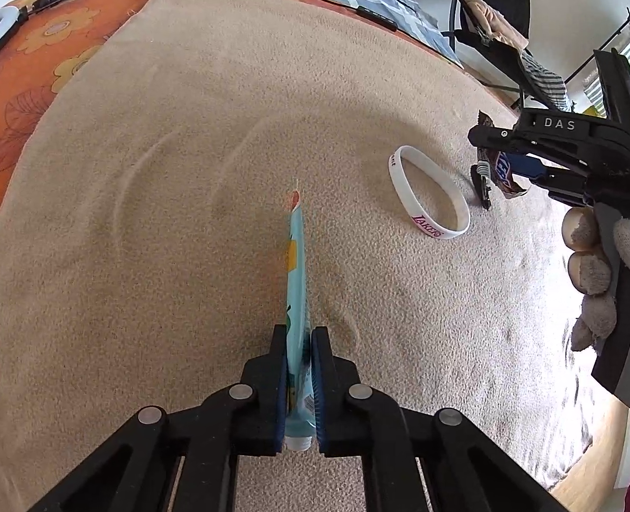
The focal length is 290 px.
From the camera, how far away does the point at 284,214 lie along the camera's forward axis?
146 mm

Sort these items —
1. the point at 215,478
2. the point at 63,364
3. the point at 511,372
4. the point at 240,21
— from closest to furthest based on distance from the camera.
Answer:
the point at 215,478 < the point at 63,364 < the point at 511,372 < the point at 240,21

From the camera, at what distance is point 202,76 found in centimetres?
16.2

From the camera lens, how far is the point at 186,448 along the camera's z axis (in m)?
0.061

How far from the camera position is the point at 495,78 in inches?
52.90

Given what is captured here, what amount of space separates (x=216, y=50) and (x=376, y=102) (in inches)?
5.31

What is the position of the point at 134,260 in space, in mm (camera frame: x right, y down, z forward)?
(-79, 2, 112)

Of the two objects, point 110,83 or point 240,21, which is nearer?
point 110,83

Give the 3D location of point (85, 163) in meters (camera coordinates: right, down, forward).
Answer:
(-0.122, -0.051, 0.115)

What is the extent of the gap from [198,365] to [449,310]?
0.144 m

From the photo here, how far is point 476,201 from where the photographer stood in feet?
0.721

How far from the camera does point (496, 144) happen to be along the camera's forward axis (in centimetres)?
17.5

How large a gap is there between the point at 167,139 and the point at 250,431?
0.146 m

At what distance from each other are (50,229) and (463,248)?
0.825 feet

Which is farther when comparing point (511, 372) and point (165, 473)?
point (511, 372)

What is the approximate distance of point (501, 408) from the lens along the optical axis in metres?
0.158

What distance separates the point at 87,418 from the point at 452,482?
0.131 m

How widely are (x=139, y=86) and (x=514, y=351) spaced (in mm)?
329

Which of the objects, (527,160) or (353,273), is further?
(527,160)

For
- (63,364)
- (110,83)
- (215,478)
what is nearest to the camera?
(215,478)

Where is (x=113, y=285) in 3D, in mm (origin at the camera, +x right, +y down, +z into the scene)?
(-87, 12, 105)

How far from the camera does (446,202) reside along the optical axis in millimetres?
201

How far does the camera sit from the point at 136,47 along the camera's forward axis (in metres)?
0.154
